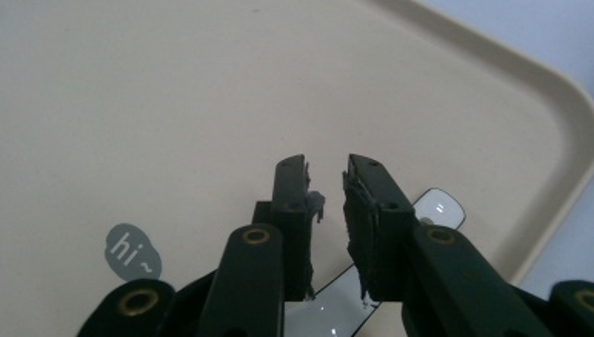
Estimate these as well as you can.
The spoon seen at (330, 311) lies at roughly 12.2 cm from the camera.
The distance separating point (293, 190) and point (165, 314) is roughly 4.2 cm.
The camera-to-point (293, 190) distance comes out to 8.6 cm.
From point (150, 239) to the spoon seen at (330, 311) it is 8.1 cm.
